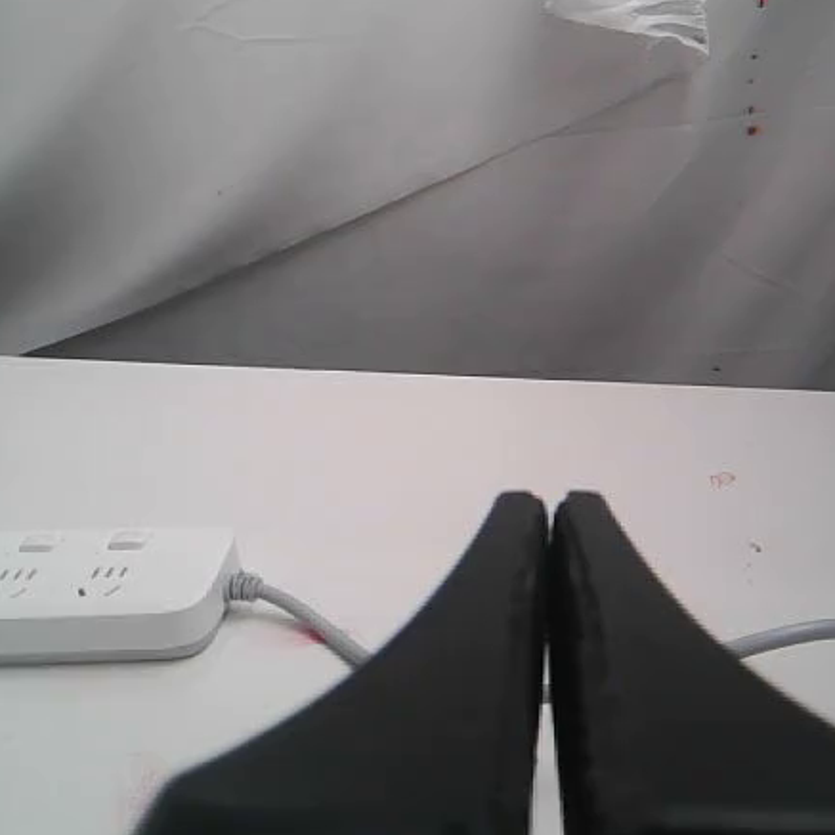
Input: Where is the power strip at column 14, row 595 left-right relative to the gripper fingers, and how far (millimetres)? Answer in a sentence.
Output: For the fingers to line up with the power strip at column 14, row 595, the hand should shift 227 millimetres to the left.
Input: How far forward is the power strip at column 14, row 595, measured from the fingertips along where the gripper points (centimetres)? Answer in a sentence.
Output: Moving straight along its axis, the tool tip reaches the level of the power strip at column 14, row 595 after 25.3 centimetres.
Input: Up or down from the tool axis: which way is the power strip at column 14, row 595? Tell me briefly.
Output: Move down.
